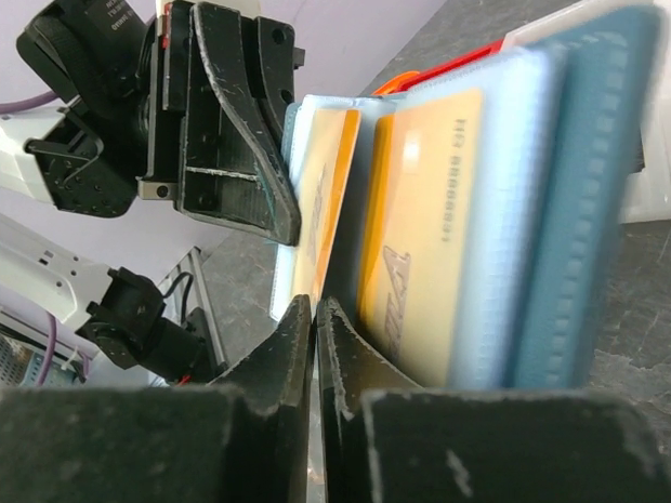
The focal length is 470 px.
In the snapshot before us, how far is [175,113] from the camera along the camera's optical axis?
225mm

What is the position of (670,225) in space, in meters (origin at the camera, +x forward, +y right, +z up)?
(0.294, 0.207, 0.016)

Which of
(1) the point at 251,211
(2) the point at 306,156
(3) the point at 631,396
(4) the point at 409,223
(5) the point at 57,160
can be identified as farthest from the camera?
(5) the point at 57,160

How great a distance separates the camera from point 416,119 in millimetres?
122

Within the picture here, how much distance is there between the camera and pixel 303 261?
0.178 metres

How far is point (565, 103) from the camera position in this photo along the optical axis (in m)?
0.080

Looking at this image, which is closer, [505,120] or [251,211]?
[505,120]

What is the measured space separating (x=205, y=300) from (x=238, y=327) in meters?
0.131

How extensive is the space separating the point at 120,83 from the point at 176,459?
0.304 metres

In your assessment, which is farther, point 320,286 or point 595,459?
point 320,286

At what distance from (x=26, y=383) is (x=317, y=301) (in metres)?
0.810

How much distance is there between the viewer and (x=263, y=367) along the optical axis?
0.087 m

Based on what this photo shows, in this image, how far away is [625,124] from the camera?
7.5 cm

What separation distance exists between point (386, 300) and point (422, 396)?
0.312 feet

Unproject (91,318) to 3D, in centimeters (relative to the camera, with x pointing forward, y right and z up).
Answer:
(46.7, -24.9, -6.8)

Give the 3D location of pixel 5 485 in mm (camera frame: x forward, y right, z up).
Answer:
(30, -21, -15)

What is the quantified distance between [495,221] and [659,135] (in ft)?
0.761

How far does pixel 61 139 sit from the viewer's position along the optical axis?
1.058ft

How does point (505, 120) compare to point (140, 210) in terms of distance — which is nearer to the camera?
point (505, 120)

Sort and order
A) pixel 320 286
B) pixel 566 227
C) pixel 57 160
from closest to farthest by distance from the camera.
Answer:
pixel 566 227
pixel 320 286
pixel 57 160

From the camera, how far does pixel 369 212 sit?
143mm

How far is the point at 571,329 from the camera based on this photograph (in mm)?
84

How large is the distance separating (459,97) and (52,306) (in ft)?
1.595
